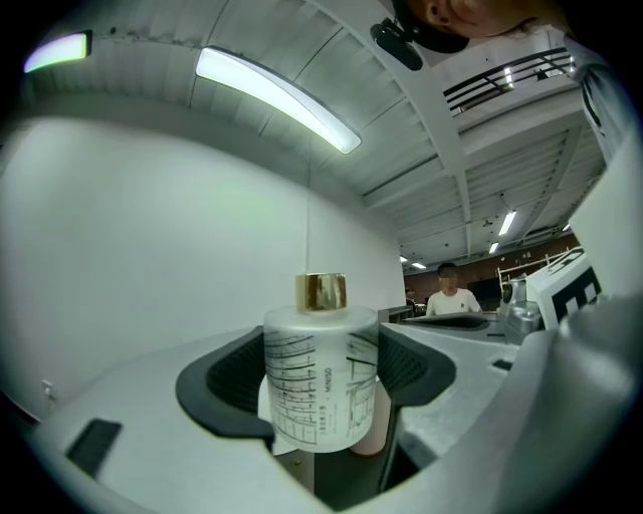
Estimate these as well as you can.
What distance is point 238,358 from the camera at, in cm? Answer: approx. 5.6 cm
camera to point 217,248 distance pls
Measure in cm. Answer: approx. 77.0 cm
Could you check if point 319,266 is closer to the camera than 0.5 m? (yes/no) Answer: no
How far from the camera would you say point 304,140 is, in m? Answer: approx. 1.233 m
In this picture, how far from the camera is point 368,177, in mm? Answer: approx. 1738 mm
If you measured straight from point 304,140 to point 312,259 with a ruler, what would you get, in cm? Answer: approx. 113.9 cm
